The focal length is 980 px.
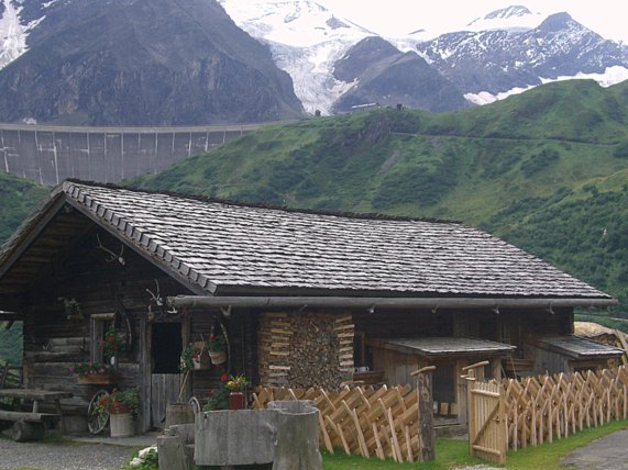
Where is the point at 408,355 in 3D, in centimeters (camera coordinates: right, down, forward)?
(201, 256, 2082)

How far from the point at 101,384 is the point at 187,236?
4.32 meters

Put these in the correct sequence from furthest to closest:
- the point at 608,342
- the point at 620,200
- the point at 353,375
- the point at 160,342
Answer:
the point at 620,200 → the point at 608,342 → the point at 160,342 → the point at 353,375

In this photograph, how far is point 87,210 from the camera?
19.6 meters

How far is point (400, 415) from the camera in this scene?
51.6 ft

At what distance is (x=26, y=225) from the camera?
21071 millimetres

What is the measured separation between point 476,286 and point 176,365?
776cm

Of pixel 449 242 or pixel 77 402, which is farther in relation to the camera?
pixel 449 242

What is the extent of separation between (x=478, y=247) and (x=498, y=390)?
1178 cm

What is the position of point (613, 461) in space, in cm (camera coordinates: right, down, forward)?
(459, 348, 1509)

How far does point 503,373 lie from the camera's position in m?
23.9

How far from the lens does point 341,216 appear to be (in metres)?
26.2

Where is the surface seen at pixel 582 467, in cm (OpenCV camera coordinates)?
(401, 347, 1468)

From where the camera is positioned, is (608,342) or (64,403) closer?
(64,403)

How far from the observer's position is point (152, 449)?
51.0ft

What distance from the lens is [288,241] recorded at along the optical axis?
846 inches

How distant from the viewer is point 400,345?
20661 mm

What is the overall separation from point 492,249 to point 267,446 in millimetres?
14894

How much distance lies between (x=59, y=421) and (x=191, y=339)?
4408 millimetres

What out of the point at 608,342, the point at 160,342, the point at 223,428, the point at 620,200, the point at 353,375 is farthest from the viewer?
the point at 620,200

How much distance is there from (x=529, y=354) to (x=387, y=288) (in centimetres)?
653

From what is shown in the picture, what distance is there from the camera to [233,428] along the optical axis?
1377cm

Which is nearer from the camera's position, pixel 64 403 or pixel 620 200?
pixel 64 403
